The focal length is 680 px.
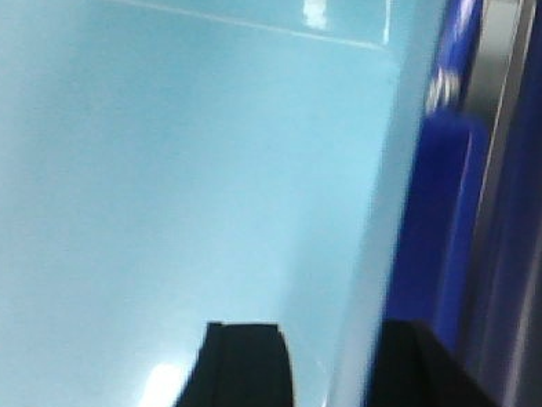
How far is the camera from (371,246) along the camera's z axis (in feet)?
0.38

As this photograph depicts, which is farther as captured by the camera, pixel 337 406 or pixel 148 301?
pixel 148 301

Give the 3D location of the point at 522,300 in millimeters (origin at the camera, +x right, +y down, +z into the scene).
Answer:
(99, 38, 266)

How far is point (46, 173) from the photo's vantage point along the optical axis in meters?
0.21

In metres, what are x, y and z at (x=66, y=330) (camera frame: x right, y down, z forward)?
(-0.060, 0.038, 0.208)

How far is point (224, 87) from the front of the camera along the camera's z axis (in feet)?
0.70

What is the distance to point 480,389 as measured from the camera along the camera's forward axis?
0.09 meters

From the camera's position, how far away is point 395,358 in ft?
0.34

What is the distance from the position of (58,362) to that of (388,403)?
0.463ft

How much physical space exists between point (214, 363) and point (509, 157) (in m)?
0.23

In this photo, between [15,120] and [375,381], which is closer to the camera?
[375,381]

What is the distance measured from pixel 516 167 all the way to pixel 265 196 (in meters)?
0.14

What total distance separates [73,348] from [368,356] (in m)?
0.14

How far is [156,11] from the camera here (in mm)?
222

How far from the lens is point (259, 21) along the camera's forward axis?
0.22m

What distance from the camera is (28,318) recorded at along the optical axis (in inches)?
8.24

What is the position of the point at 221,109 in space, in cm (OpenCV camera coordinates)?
(-1.5, -2.9, 21.3)

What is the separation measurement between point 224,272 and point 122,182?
42mm

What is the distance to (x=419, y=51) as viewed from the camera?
132 mm

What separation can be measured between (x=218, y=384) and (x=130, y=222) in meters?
0.12

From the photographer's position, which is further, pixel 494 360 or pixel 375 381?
pixel 494 360
